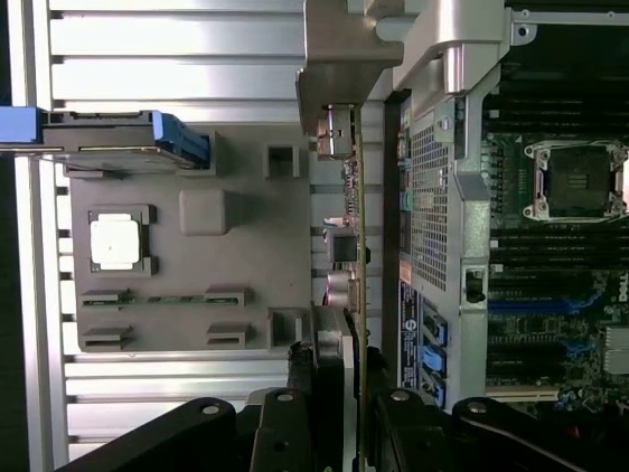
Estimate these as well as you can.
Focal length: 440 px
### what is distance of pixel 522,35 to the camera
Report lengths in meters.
The camera is 0.247 m from pixel 522,35.

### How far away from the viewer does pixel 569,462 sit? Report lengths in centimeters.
8.2 cm from the camera.

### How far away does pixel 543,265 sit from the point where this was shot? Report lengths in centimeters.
It's about 40.4 cm away.

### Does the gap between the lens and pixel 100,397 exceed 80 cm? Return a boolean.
false

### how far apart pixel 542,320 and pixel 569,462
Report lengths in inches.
roughly 14.5 in

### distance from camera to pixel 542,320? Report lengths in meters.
Looks like 0.410 m.

